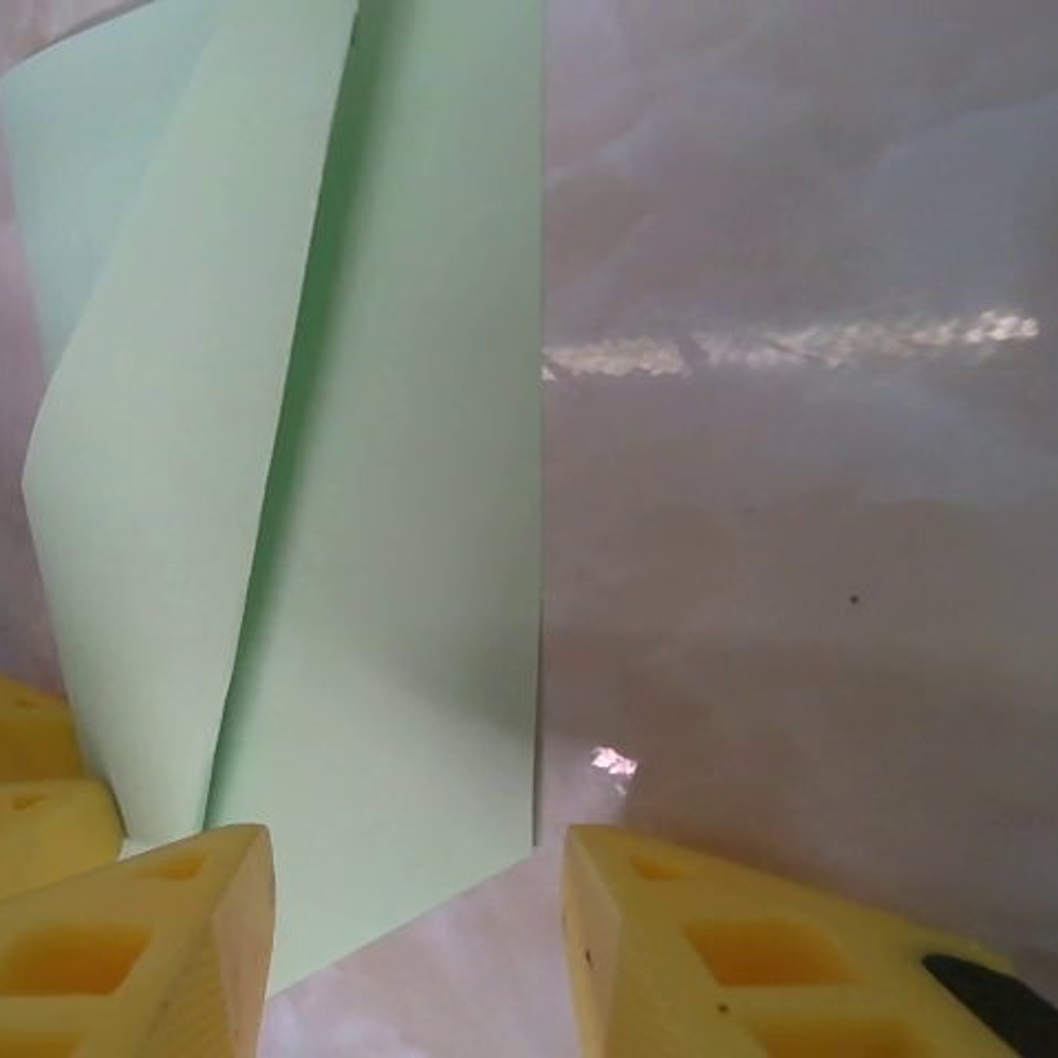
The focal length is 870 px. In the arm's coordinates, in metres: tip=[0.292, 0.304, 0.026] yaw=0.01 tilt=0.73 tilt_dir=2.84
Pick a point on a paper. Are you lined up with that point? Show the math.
Paper: at (373, 684)
Going straight down, the gripper lands at: (507, 803)
Error right in the image: about -0.022 m
Error up in the image: about 0.009 m
Image right, in the arm's axes = (cos(yaw), sin(yaw)) = (cos(0.01), sin(0.01)) = (1.000, 0.010)
Image up, in the arm's axes = (-sin(yaw), cos(yaw)) = (-0.010, 1.000)
Move = error right * image right + error up * image up = -0.022 * (1.000, 0.010) + 0.009 * (-0.010, 1.000) = (-0.022, 0.009) m
Goal = tip + move = (0.292, 0.304) + (-0.022, 0.009) = (0.270, 0.313) m
Length of the move = sqrt((-0.022)^2 + 0.009^2) = 0.024 m
Lined up (within 0.02 m)? 0.024 >= 0.02, so no
